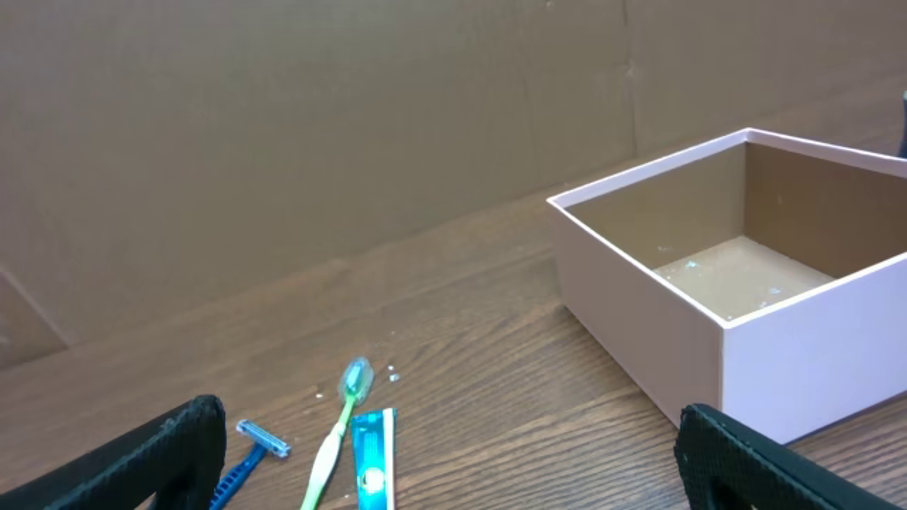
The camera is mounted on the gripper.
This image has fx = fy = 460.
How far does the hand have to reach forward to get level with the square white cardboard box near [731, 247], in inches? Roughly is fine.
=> 12 inches
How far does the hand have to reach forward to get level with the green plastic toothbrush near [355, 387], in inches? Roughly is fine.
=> 8 inches
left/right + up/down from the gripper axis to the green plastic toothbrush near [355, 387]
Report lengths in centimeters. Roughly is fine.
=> 8 centimeters to the left and 18 centimeters down
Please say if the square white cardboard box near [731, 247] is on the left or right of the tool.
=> Right
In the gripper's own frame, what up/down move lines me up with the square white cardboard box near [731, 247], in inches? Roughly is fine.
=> 4 inches down
